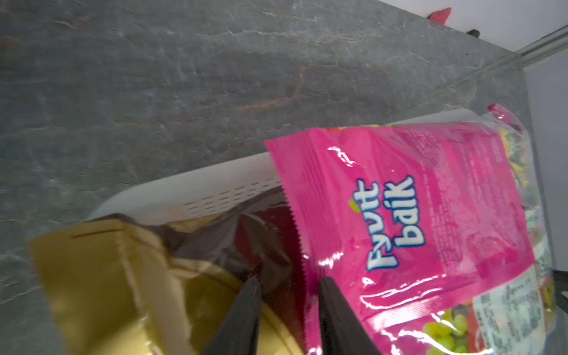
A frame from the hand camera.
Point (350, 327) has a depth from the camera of 2.5 in.
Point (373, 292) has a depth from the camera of 4.3 in.
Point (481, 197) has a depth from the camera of 5.7 in.
